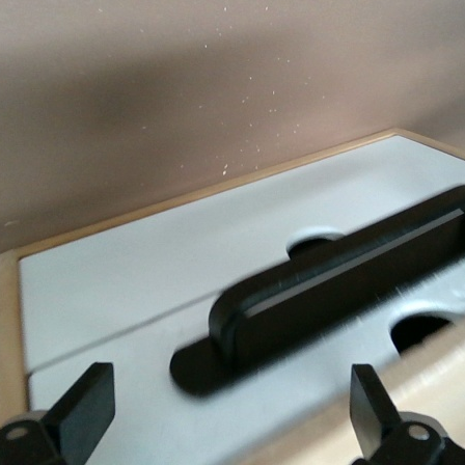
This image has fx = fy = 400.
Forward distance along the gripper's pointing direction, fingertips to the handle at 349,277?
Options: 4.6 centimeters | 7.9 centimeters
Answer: 4.6 centimeters
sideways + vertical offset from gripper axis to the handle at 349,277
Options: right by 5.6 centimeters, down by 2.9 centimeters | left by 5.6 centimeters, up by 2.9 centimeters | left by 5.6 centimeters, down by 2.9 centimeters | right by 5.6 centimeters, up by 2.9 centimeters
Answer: right by 5.6 centimeters, up by 2.9 centimeters
